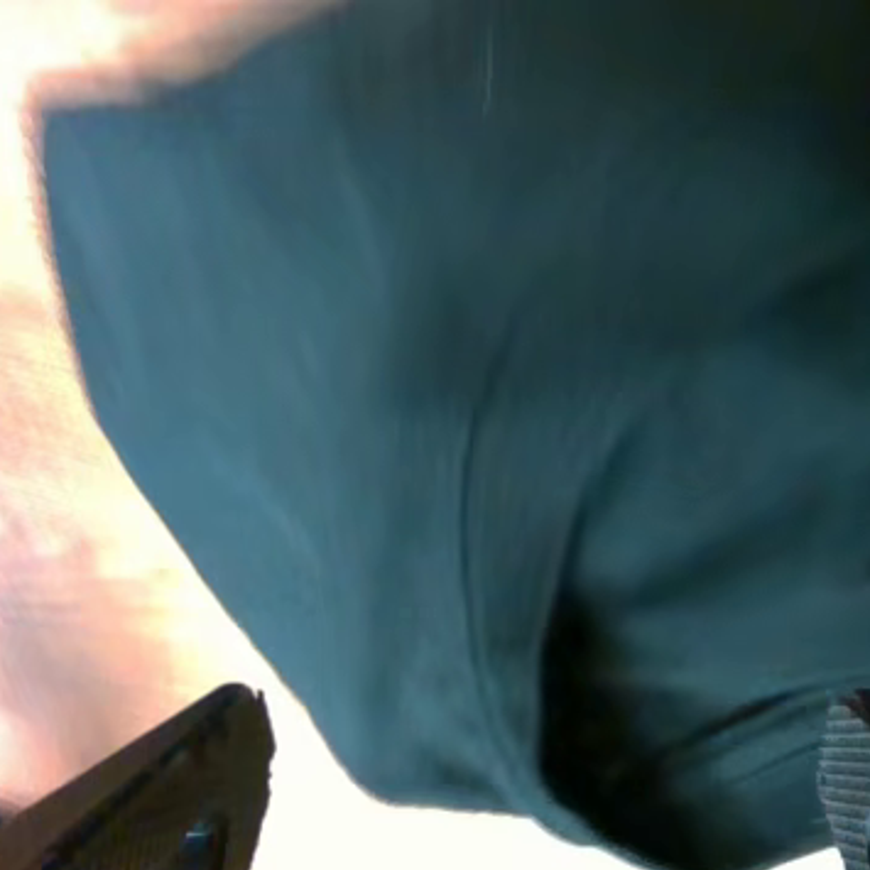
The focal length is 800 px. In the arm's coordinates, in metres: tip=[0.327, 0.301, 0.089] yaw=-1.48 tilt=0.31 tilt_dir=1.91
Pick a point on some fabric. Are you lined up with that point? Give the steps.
Fabric: at (707, 354)
Going straight down, the gripper lands at: (670, 412)
Gap right in the picture ~ 0.006 m
Gap up in the picture ~ 0.013 m
Picture right, in the arm's axes = (cos(yaw), sin(yaw)) = (cos(-1.48), sin(-1.48)) = (0.091, -0.996)
Picture up, in the arm's axes = (-sin(yaw), cos(yaw)) = (0.996, 0.091)
Move = gap right * picture right + gap up * picture up = 0.006 * (0.091, -0.996) + 0.013 * (0.996, 0.091) = (0.013, -0.005) m
Goal = tip + move = (0.327, 0.301) + (0.013, -0.005) = (0.340, 0.296) m
Distance to move = sqrt(0.013**2 + (-0.005)**2) = 0.014 m
Lined up (within 0.02 m)? 0.014 < 0.02, so yes
